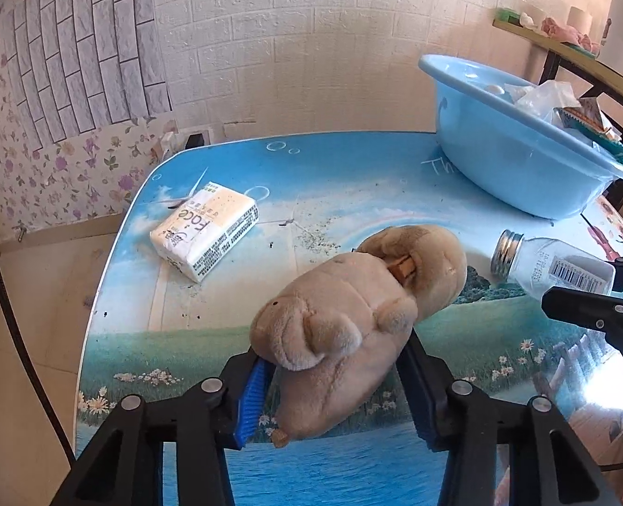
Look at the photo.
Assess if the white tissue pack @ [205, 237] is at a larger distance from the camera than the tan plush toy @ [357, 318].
Yes

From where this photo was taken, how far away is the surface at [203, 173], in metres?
About 0.251 meters

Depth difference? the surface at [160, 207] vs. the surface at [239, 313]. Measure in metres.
About 0.068 meters

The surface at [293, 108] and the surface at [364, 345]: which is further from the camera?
The surface at [293, 108]

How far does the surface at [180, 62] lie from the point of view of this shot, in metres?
About 0.562 meters

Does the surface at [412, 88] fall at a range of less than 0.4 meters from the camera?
No

